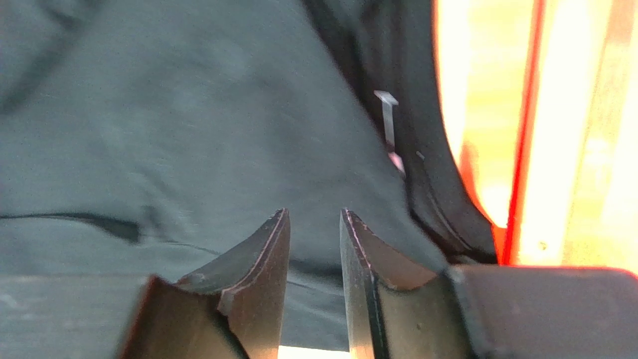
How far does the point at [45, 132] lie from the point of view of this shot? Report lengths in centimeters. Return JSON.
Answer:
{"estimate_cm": 27}
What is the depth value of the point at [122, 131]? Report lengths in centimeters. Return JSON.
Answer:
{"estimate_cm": 24}
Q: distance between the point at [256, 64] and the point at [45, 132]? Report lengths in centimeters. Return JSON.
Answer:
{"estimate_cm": 21}
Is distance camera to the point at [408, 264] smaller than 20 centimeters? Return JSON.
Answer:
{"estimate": true}
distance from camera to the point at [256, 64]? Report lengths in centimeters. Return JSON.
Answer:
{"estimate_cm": 18}
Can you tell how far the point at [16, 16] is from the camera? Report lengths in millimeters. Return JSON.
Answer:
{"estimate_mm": 204}
